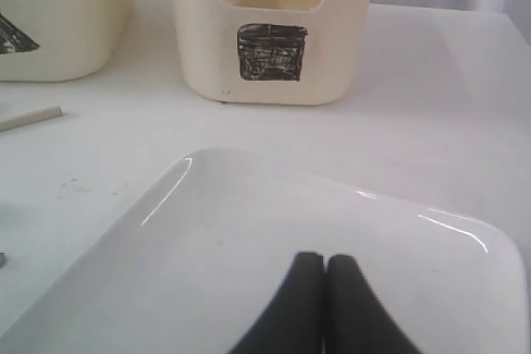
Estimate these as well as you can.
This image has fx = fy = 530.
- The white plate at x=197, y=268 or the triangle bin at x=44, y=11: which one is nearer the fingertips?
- Closest is the white plate.
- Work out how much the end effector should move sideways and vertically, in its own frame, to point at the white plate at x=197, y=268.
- Move the gripper 0.075 m left and 0.110 m down.
